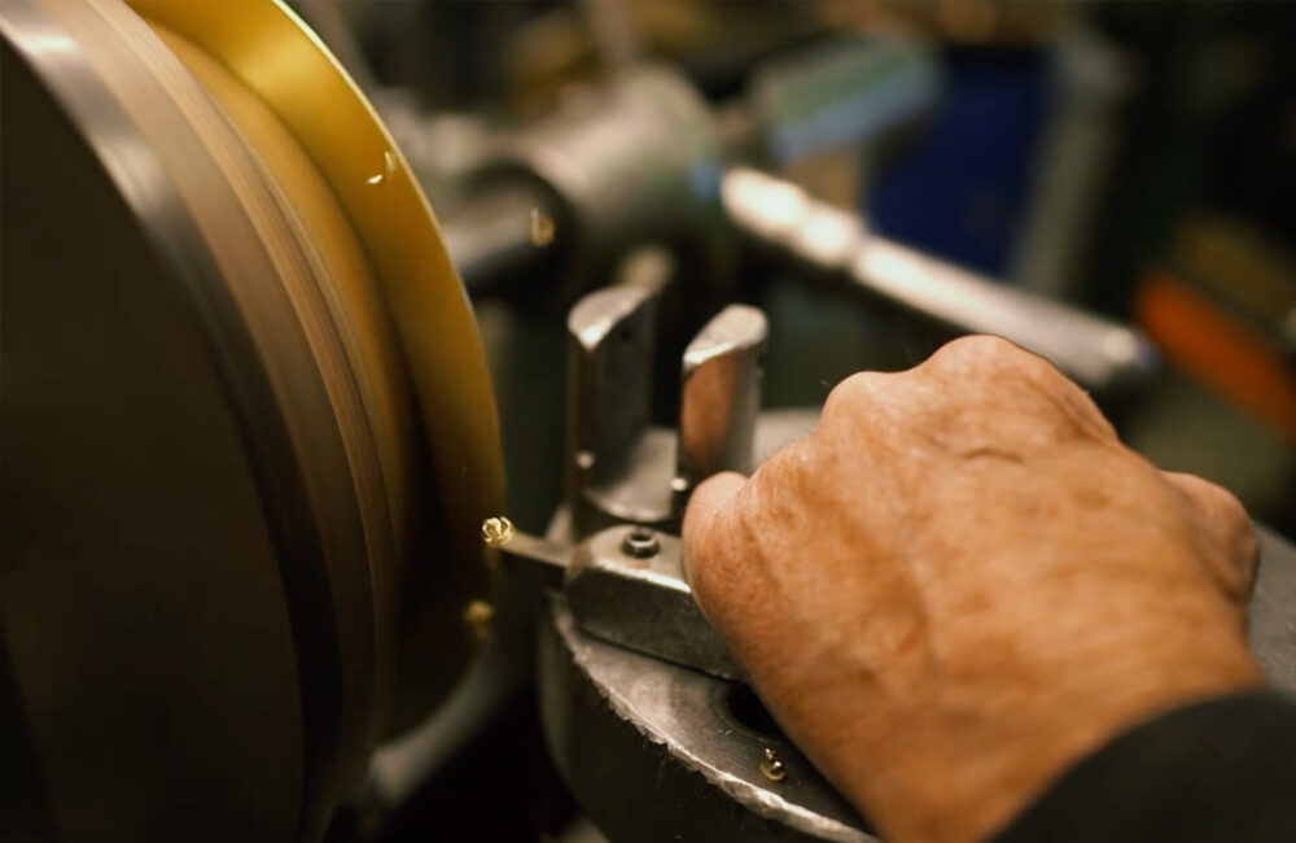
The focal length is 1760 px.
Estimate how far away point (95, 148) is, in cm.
32.1
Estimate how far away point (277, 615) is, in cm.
34.1
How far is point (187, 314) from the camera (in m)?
0.321
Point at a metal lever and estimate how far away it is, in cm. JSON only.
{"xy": [935, 284], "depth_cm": 60.4}
